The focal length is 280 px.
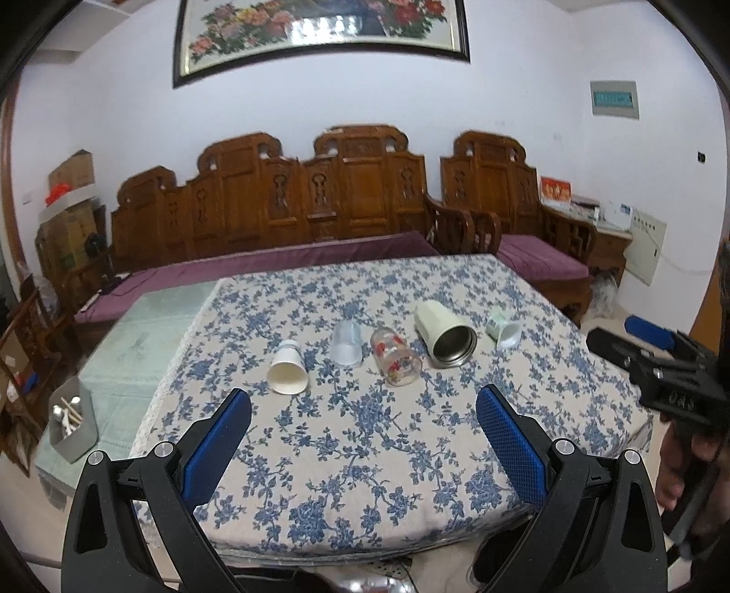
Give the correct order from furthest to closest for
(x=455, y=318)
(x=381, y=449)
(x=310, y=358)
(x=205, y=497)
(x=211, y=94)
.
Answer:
(x=211, y=94) → (x=310, y=358) → (x=455, y=318) → (x=381, y=449) → (x=205, y=497)

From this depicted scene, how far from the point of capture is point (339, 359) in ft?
1.701

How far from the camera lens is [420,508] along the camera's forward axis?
28.2 centimetres

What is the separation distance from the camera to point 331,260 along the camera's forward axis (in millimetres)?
1260

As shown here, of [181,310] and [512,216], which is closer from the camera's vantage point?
[181,310]

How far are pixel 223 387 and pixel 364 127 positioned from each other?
145.9 cm

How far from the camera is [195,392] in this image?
1.487ft

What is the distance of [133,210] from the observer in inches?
50.75

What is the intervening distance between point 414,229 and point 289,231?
0.703 meters

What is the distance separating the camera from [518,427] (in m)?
0.082

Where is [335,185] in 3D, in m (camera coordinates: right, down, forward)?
(-0.163, -0.680, 1.425)

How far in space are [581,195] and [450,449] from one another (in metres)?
2.198

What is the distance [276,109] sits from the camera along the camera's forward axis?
1.222 metres

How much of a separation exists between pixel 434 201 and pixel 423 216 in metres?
0.180

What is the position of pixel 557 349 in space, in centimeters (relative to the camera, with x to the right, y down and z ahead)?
(42.8, 8.6, 51.3)

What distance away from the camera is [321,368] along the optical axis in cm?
51.3

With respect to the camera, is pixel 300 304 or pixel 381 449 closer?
pixel 381 449
